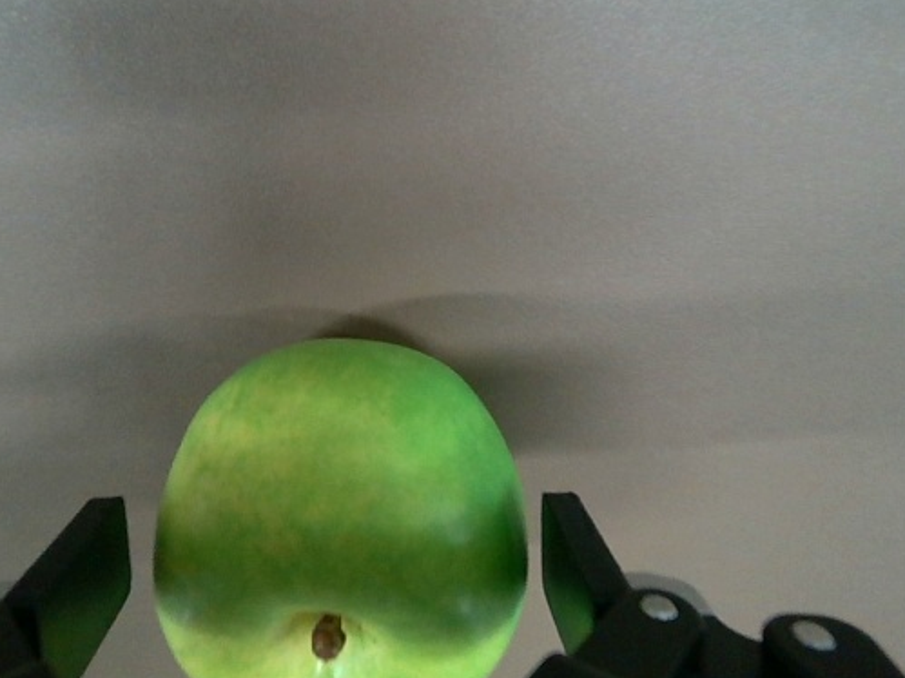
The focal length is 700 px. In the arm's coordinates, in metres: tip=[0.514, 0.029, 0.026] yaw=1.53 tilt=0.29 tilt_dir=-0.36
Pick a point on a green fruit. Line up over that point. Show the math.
Green fruit: at (341, 513)
Where the gripper would land: (334, 508)
Gap right in the picture: about 0.006 m
Gap up in the picture: about 0.025 m
Picture right, in the arm's axes = (cos(yaw), sin(yaw)) = (cos(1.53), sin(1.53)) = (0.041, 0.999)
Picture up, in the arm's axes = (-sin(yaw), cos(yaw)) = (-0.999, 0.041)
Move = gap right * picture right + gap up * picture up = 0.006 * (0.041, 0.999) + 0.025 * (-0.999, 0.041) = (-0.025, 0.007) m
Target = tip + move = (0.514, 0.029) + (-0.025, 0.007) = (0.489, 0.036) m
Distance to move = sqrt((-0.025)^2 + 0.007^2) = 0.026 m
Lined up already (within 0.02 m)? 0.026 >= 0.02, so no
